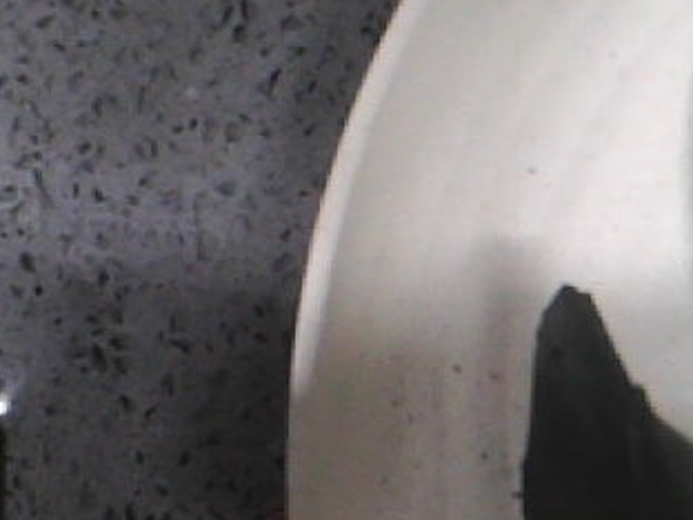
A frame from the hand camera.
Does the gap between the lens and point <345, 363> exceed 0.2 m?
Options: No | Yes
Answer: No
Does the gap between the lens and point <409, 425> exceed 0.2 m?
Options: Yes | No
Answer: No
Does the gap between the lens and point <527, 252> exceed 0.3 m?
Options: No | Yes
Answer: No
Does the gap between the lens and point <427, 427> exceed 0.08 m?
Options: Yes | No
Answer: Yes
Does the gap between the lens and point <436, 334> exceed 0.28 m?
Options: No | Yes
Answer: No
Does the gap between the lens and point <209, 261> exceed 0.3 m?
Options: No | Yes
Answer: No
